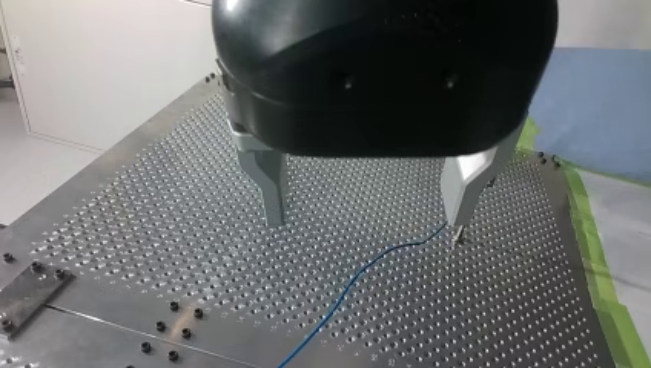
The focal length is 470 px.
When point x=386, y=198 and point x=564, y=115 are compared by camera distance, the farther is point x=564, y=115.
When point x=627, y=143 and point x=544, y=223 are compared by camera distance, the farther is point x=627, y=143.
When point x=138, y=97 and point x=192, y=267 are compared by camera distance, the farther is point x=138, y=97.
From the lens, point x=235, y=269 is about 61 centimetres away.
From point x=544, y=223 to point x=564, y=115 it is 56 centimetres.
